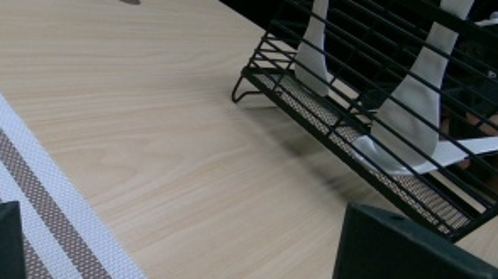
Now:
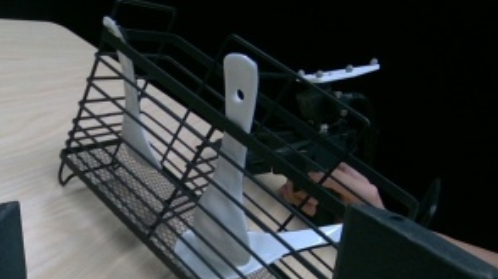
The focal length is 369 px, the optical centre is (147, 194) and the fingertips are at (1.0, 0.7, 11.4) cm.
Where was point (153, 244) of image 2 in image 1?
[331, 142]
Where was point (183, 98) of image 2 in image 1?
out of view
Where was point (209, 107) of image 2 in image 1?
[420, 0]
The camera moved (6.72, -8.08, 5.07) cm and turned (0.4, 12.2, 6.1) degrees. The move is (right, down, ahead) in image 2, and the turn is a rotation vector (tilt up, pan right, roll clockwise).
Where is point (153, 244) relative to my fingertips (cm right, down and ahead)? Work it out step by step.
In image 1: (331, 142)
Lens distortion: small
Without the rotation = (331, 142) rotated by (-0.4, -12.2, -6.1) degrees = (235, 135)
Disparity in y = 135 - 244 = -109 px
Pixels from centre = 135 - 194 = -59 px
Depth = (focal length × move down - pixels from centre × move ahead) / disparity = (369 × (-8.08) - (-59) × 5.07) / (-109) = (-2981.52 - (-299.13)) / (-109) = -2682.39 / (-109) = 24.6 cm
Right of the camera = (x - centre x) × depth / focal length = (153 - 147) × 24.6 / 369 = 0.4 cm
Down from the camera = (y - centre y) × depth / focal length = (244 - 194) × 24.6 / 369 = 3.3 cm
Offset = (right, down, depth) - fingertips = (0.4, 3.3, 24.6) - (1.0, 0.7, 11.4) = (-0.6, 2.6, 13.2) cm
Would closing now pinch that exact spot? no
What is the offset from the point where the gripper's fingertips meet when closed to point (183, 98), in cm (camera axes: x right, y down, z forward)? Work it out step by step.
In image 1: out of view, so can't triangulate
Depth ≈ 19.8 cm
Right of the camera = (x - centre x) × depth / focal length = (183 - 147) × 19.8 / 369 = 1.9 cm
Down from the camera = (y - centre y) × depth / focal length = (98 - 194) × 19.8 / 369 = -5.2 cm
Offset = (right, down, depth) - fingertips = (1.9, -5.2, 19.8) - (1.0, 0.7, 11.4) = (0.9, -5.9, 8.4) cm
Would closing now pinch that exact spot? no
